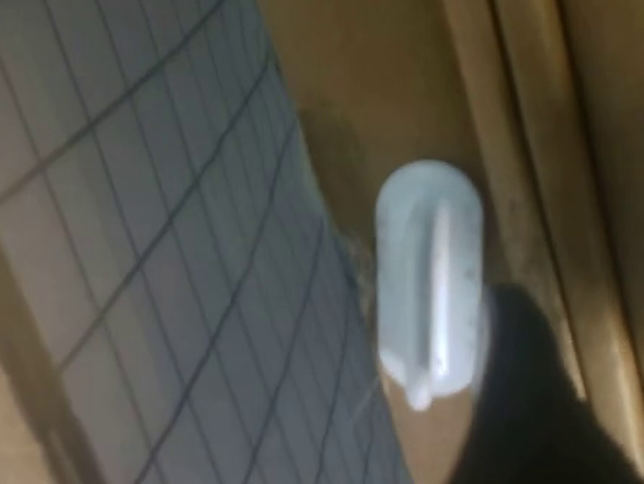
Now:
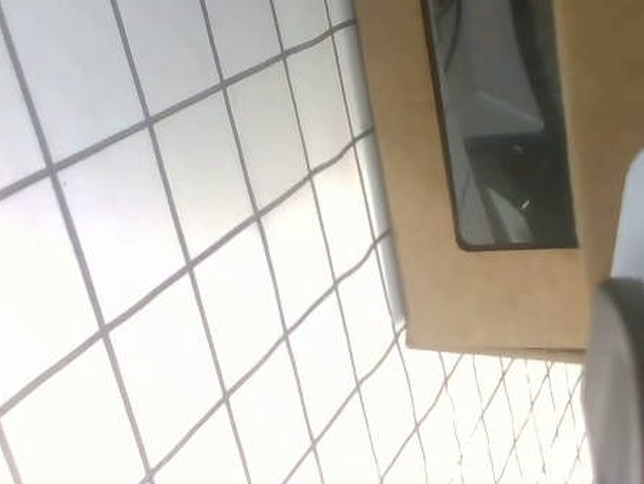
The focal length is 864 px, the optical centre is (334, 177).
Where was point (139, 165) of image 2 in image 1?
out of view
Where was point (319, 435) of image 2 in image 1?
out of view
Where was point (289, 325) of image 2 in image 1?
out of view
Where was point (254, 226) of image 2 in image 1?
out of view
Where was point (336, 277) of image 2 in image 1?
out of view
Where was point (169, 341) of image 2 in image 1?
out of view
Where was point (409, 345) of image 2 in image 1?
out of view
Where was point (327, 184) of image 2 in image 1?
out of view
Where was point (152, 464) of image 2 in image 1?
out of view
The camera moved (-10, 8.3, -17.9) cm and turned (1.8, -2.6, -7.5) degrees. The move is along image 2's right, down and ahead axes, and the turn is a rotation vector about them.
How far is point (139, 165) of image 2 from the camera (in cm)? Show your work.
In image 1: out of view, so can't triangulate
Depth ≈ 26.6 cm
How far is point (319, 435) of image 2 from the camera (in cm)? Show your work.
In image 1: out of view, so can't triangulate
Depth ≈ 34.7 cm
